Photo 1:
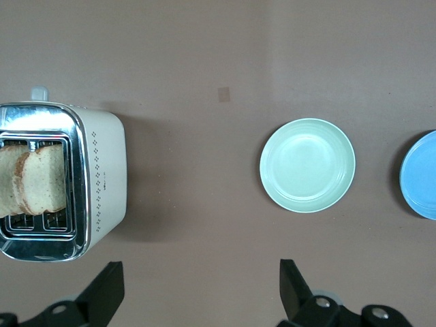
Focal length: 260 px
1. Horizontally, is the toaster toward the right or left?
left
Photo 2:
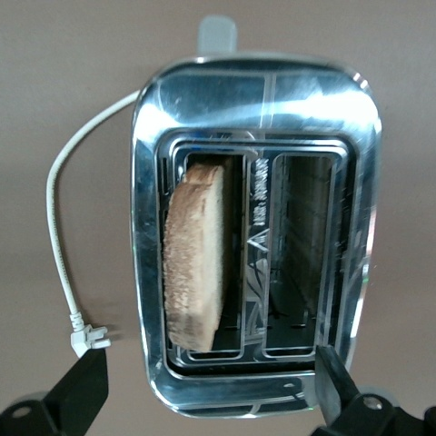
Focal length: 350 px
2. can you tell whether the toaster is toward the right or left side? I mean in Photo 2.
right
